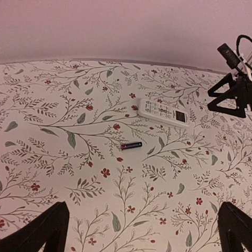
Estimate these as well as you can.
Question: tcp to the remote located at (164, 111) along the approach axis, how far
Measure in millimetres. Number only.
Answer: 331

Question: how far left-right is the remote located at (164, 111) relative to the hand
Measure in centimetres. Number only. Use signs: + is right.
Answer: +4.8

